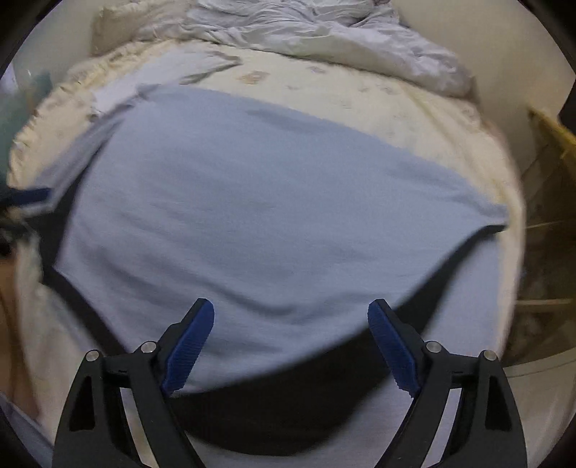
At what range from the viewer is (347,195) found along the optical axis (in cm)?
17.1

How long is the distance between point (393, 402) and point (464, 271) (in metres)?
0.126

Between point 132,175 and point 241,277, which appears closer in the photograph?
point 241,277

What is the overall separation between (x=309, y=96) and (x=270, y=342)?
292 mm

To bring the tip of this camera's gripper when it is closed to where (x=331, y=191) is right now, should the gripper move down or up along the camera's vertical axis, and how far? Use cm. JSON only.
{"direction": "up", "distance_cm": 7.5}

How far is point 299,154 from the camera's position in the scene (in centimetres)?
18.8

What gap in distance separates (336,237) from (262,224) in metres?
0.052

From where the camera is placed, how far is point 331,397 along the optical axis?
0.341ft

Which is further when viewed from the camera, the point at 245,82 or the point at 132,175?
the point at 245,82

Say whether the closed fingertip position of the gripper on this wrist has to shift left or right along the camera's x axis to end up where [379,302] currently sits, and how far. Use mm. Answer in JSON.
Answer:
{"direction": "right", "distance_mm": 44}

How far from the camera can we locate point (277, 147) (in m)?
0.191

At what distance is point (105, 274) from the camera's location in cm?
12.2

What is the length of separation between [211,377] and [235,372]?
0.049ft

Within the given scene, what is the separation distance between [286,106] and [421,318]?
0.261m

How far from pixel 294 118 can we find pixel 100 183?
0.706ft

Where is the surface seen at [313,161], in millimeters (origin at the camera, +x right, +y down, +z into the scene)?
(22, -69, 185)

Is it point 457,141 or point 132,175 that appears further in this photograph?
point 457,141

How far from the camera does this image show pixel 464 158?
0.230 metres

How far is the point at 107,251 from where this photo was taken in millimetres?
130

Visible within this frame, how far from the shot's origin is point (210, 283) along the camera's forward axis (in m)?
0.130

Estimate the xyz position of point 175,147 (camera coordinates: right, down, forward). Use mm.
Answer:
(-110, -91, 184)

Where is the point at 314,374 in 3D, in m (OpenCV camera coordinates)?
(0.015, 0.077, 0.110)

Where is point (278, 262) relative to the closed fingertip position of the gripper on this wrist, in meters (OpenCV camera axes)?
(-0.007, -0.022, 0.011)

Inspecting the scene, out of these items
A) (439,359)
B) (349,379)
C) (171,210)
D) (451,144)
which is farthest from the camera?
(451,144)

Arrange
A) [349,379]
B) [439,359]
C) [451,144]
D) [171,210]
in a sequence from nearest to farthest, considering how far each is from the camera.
1. [439,359]
2. [349,379]
3. [171,210]
4. [451,144]

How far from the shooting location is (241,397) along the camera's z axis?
0.331 ft

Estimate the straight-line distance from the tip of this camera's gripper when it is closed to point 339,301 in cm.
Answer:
3.0
